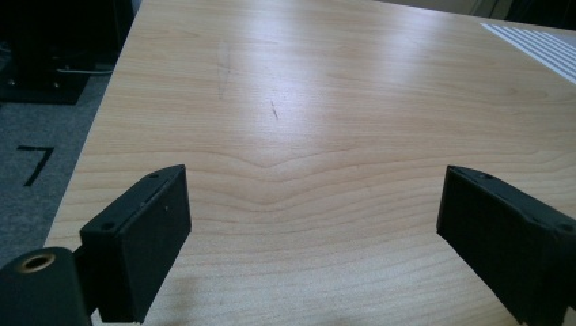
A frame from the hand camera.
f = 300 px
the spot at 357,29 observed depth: 13.7 in.
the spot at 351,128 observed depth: 8.1 in.
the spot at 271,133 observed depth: 7.3 in.
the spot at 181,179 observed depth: 3.6 in.
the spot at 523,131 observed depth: 9.8 in.
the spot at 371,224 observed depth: 5.9 in.
